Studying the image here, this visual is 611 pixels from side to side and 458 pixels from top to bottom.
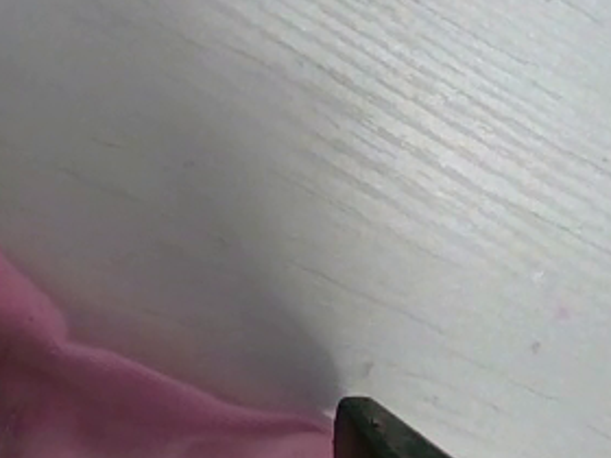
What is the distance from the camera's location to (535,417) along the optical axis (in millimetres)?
164

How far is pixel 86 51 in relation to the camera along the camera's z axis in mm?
131

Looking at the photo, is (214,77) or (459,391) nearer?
(214,77)

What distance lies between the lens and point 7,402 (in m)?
0.142

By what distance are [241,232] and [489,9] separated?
52 millimetres

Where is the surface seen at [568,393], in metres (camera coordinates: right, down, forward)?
(0.048, 0.031, 0.164)

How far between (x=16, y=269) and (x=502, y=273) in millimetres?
83

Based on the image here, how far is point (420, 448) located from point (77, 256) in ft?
0.207

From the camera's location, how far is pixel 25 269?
13.8 cm

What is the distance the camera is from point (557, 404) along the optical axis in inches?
6.46

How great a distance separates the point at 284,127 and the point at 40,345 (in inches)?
2.15

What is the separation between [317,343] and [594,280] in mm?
50

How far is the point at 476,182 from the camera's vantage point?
0.488 feet

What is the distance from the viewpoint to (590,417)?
166 millimetres

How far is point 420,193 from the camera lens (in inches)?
5.81

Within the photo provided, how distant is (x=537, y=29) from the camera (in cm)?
14.4

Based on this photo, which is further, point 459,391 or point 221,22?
point 459,391

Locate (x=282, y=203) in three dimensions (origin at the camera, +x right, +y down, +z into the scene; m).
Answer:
(-0.004, -0.004, 0.143)

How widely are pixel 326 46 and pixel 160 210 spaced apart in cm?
3.6

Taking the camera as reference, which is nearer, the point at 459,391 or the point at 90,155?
the point at 90,155

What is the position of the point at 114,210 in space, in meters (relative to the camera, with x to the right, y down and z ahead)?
(-0.031, -0.003, 0.138)
